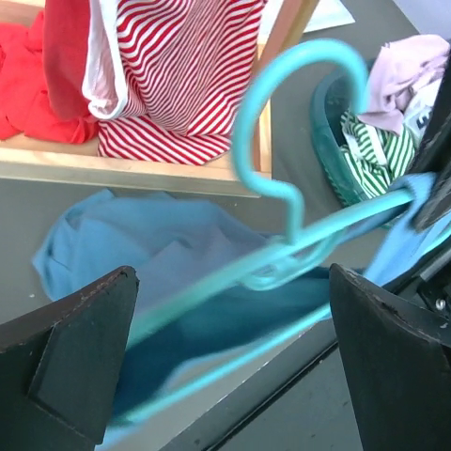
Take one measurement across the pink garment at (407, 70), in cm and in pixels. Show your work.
Physical span ≈ 15.5 cm
Edge pixels: (382, 128), (423, 35)
Span in pixels = sqrt((423 - 382)^2 + (128 - 35)^2) = 102 px
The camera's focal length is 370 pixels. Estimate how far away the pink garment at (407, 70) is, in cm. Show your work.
Distance from the camera = focal length * physical span / span in pixels = 370 * 15.5 / 102 = 56.2 cm
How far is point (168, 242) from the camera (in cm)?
42.5
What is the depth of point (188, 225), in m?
0.45
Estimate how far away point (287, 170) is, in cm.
54.5
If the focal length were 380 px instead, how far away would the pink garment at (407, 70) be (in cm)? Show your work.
Distance from the camera = focal length * physical span / span in pixels = 380 * 15.5 / 102 = 57.7 cm
